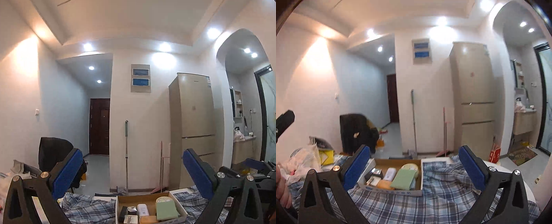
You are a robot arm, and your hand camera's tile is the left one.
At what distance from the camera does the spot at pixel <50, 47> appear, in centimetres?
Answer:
158
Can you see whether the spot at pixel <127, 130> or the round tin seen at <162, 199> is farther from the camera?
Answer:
spot at pixel <127, 130>
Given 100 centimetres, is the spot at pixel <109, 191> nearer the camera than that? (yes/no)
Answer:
no
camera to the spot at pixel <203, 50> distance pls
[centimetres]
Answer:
186
